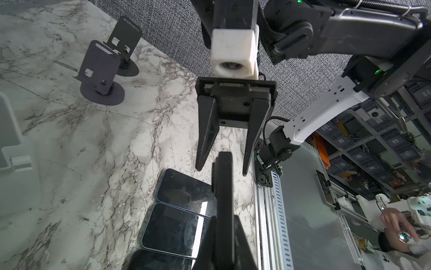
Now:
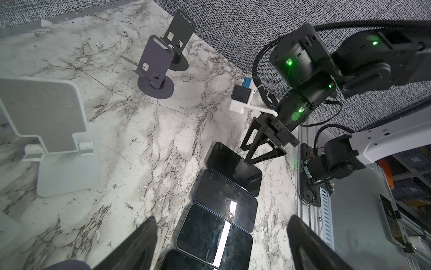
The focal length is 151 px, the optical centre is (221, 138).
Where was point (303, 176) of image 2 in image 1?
[257, 164]
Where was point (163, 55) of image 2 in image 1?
[108, 60]
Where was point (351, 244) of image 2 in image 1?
[298, 212]
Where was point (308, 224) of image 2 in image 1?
[263, 203]
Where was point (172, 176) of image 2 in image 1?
[131, 181]
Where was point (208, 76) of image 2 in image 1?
[162, 80]
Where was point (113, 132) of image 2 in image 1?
[54, 144]
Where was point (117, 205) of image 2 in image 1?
[69, 220]
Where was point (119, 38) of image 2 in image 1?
[51, 41]
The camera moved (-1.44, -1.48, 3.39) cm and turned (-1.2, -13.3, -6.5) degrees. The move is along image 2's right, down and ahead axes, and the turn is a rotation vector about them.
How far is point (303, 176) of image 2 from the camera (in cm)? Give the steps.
In image 1: (257, 164)
Lens distortion: small
With the camera's turn undone = (257, 164) rotated by (1.2, 13.3, 6.5) degrees = (293, 169)
Parallax in x = 293 - 303 = -10 px
Pixels from centre = 293 - 221 = 72 px
Depth = (focal length * move right - pixels from centre * move ahead) / parallax = (151 * (-1.44) - 72 * 3.39) / (-10) = (-217.44 - 244.08) / (-10) = -461.52 / (-10) = 46.2 cm
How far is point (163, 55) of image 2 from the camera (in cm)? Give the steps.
In image 1: (108, 60)
Lens distortion: small, but non-square pixels can throw off triangulation
Estimated depth ≈ 30.6 cm
